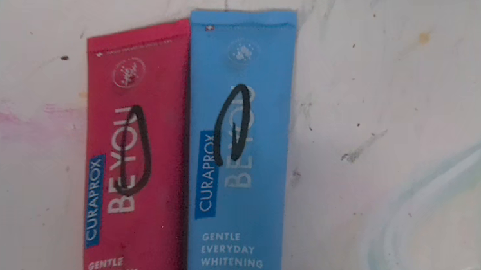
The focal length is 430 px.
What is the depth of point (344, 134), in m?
0.178
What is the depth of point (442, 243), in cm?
16.5
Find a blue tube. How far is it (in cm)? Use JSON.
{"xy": [241, 43], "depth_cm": 17.2}
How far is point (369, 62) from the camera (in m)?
0.187
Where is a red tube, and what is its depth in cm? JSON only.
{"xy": [138, 62], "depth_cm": 17.8}
